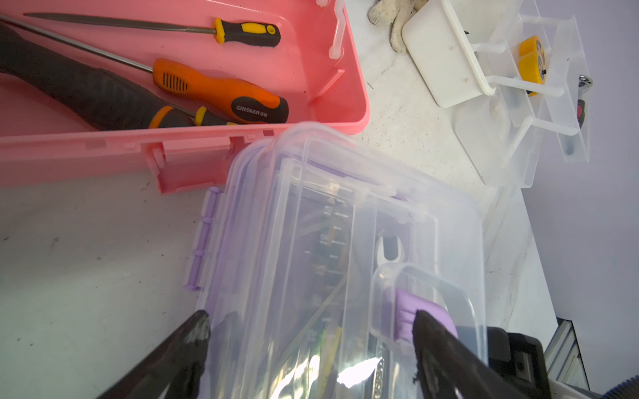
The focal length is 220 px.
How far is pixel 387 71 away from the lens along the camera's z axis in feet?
1.05

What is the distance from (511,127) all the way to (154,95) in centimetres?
46.5

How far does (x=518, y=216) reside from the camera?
47.7 cm

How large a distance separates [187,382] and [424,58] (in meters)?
0.43

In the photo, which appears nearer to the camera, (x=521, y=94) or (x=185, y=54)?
(x=185, y=54)

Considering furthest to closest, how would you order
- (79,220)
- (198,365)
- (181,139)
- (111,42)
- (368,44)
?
1. (368,44)
2. (111,42)
3. (79,220)
4. (181,139)
5. (198,365)

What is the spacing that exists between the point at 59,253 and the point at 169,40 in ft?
0.54

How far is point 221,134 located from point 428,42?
0.35 metres

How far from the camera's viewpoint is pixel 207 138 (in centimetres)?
12.3

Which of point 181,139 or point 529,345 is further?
point 529,345

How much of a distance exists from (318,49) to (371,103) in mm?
105

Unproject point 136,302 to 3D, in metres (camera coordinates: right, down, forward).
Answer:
(-0.120, 0.066, 0.150)

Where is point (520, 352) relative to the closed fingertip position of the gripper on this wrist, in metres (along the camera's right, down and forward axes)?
(0.169, 0.070, 0.089)

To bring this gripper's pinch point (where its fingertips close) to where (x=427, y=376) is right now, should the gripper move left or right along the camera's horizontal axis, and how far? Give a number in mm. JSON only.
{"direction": "right", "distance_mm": 43}

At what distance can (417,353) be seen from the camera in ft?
0.30

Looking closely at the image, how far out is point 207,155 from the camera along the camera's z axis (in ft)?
0.44

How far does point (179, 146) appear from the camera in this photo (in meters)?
0.12

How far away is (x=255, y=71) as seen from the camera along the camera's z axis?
0.712 ft

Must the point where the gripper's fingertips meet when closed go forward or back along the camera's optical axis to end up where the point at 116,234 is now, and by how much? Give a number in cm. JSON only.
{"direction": "forward", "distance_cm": 5.5}

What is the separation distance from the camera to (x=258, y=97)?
184 mm

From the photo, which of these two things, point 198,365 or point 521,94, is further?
point 521,94

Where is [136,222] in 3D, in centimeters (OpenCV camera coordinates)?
(-12.5, 1.7, 15.6)

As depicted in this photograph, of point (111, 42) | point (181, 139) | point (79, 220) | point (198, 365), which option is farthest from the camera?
point (111, 42)

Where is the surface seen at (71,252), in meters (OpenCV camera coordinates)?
(-0.152, 0.032, 0.138)

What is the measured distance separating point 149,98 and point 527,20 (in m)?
0.64

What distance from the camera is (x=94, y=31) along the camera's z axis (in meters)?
0.16

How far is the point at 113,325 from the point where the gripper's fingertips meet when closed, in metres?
0.14
